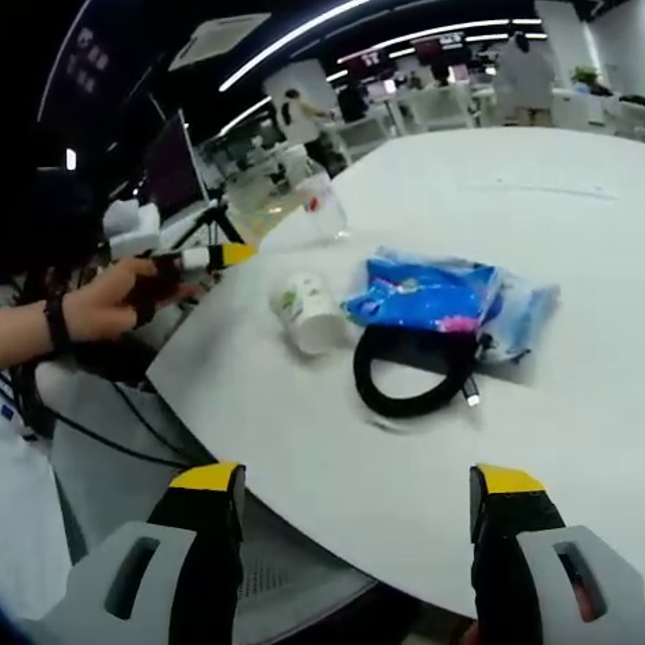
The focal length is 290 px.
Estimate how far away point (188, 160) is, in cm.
46.5
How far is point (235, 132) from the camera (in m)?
3.956
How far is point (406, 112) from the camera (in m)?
2.666
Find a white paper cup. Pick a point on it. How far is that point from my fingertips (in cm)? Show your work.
Where the fingertips would meet: pixel (372, 449), depth ≈ 12.8 cm
White paper cup: pixel (307, 314), depth ≈ 27.9 cm
Ahead = object depth − fingertip depth = 27.9 − 12.8 = 15.1 cm
Right of the fingertips ≈ -5.2 cm
Down from the fingertips ≈ -7.3 cm
Straight-line distance = √(ahead² + right² + down²) = √(15.1² + (-5.2)² + (-7.3)²) = 17.6 cm
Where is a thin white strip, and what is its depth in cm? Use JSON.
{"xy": [539, 190], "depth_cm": 37.5}
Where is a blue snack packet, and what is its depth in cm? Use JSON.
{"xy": [433, 295], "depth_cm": 25.1}
